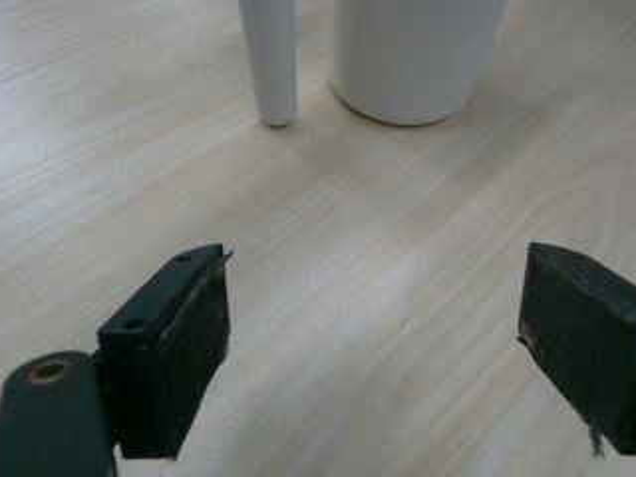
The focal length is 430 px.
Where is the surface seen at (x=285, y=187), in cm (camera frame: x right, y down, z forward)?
(-1.3, -2.0, 17.6)

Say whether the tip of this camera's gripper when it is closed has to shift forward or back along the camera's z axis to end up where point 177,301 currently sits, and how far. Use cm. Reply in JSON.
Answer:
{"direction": "back", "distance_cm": 3.6}

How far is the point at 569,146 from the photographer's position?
0.19m

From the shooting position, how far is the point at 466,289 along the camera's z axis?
15.0 cm

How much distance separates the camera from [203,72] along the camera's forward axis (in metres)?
0.22

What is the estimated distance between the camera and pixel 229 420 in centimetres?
12.5

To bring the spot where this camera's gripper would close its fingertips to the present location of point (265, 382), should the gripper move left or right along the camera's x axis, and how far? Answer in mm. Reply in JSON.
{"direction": "left", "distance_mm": 32}

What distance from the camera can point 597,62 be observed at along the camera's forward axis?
0.23 metres

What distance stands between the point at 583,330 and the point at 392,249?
0.09m

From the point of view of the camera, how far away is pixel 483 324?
142mm

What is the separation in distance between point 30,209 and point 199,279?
119 mm

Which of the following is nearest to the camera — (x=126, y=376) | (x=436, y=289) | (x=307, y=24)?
(x=126, y=376)

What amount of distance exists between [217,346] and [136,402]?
0.03m

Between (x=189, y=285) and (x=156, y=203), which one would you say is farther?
(x=156, y=203)

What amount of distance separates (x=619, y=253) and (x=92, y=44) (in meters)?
0.27

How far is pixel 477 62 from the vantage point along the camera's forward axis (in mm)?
181

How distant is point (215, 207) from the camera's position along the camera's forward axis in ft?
0.56

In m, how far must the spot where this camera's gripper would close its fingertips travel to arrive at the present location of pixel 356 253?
0.04

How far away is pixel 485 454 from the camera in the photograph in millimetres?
119

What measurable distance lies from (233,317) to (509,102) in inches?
6.68

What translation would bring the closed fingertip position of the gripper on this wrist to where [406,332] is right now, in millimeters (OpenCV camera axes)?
(13, 23, 27)

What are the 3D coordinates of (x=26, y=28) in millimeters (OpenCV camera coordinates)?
(-155, -112, 238)

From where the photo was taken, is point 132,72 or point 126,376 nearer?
point 126,376

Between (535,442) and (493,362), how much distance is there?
0.97 inches

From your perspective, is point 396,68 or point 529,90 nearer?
point 396,68

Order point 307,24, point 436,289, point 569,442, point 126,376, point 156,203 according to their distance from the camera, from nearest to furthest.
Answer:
point 126,376 < point 569,442 < point 436,289 < point 156,203 < point 307,24

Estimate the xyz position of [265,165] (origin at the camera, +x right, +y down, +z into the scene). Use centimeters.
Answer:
(-2.2, -3.0, 18.3)
